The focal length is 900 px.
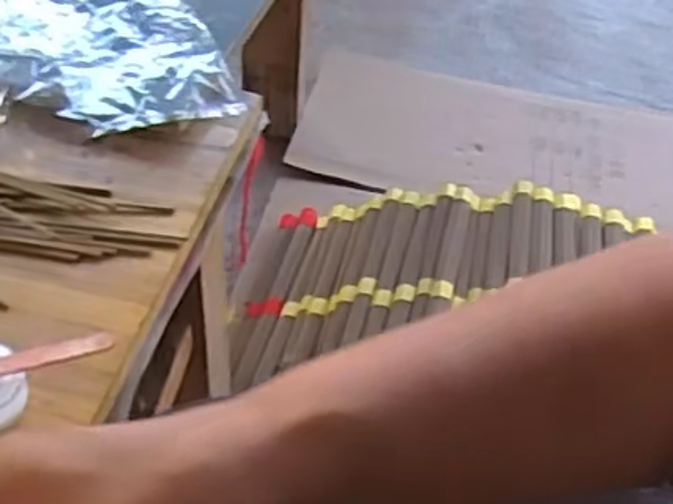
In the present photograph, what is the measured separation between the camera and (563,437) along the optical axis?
30.4 cm

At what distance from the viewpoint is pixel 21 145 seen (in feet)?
1.826

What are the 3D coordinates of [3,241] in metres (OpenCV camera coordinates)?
(-0.186, -0.006, 0.510)

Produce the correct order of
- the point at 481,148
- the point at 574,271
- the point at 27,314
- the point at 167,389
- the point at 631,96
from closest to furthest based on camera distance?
the point at 574,271 → the point at 27,314 → the point at 167,389 → the point at 481,148 → the point at 631,96

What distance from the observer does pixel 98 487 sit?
245 mm

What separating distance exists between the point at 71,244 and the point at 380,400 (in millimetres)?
295

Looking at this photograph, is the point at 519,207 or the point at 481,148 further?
the point at 481,148

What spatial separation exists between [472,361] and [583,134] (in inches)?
41.98

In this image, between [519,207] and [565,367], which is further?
[519,207]

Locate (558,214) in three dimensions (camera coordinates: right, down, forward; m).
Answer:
(0.236, -0.040, 0.954)

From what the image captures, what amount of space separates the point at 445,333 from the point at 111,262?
0.265 meters

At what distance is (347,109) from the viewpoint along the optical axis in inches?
49.08

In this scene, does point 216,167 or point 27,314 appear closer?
point 27,314

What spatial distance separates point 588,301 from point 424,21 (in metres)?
1.275

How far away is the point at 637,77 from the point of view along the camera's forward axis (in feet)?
4.672

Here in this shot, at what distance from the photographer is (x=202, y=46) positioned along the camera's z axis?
24.45 inches

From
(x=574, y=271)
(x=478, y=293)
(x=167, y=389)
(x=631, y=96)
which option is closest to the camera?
(x=574, y=271)

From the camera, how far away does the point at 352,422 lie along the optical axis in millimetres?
267

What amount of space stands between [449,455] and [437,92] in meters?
1.075

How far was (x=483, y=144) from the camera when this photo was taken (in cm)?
125.0

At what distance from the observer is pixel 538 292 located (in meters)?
0.314

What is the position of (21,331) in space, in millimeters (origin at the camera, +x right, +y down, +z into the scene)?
(-161, 40, 472)

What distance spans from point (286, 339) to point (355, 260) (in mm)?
131
